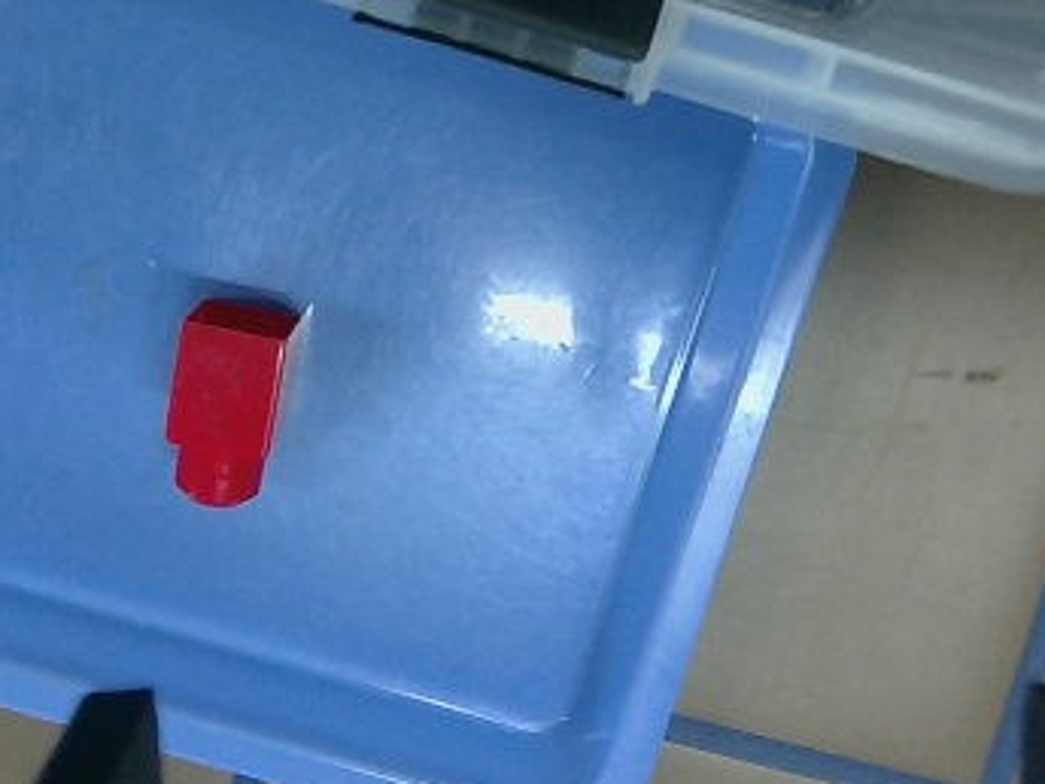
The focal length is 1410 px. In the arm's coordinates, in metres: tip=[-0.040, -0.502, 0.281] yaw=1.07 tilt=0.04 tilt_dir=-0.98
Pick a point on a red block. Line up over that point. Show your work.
Red block: pixel (232, 347)
Spot straight below the gripper: (545, 260)
Error right in the image ≈ -0.091 m
Error up in the image ≈ -0.020 m
Image right, in the arm's axes = (cos(yaw), sin(yaw)) = (cos(1.07), sin(1.07)) = (0.480, 0.877)
Image up, in the arm's axes = (-sin(yaw), cos(yaw)) = (-0.877, 0.480)
Move = error right × image right + error up × image up = -0.091 × (0.480, 0.877) + (-0.020) × (-0.877, 0.480) = (-0.026, -0.089) m
Target = tip + move = (-0.040, -0.502) + (-0.026, -0.089) = (-0.066, -0.591) m
Length of the move = √((-0.026)² + (-0.089)²) = 0.093 m
Lined up before moving (within 0.02 m)? 0.093 ≥ 0.02, so no
